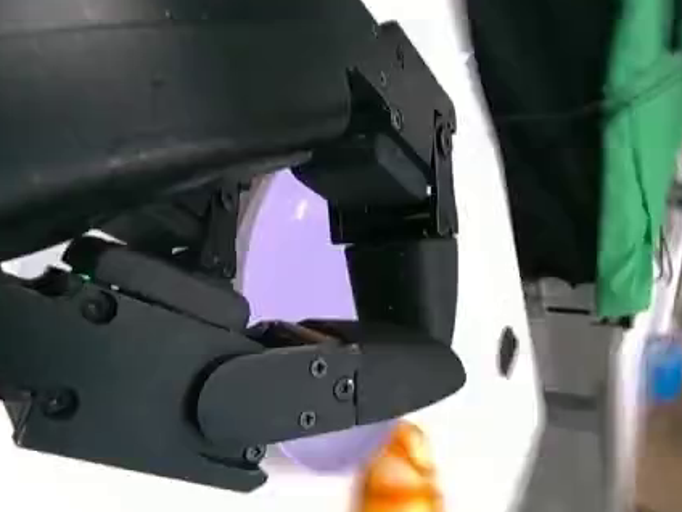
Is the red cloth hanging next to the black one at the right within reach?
The cloth next to the black one is green, not red, and it hangs off beyond the white table's edge.
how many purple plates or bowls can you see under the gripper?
Just one
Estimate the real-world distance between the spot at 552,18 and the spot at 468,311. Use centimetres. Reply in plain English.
Straight-line distance, the spot at 552,18 to the spot at 468,311: 39.7 cm.
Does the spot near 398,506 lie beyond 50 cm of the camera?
No
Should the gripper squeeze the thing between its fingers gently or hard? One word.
Gently
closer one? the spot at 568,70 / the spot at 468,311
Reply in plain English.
Of the spot at 568,70 and the spot at 468,311, nearest the camera position is the spot at 468,311.
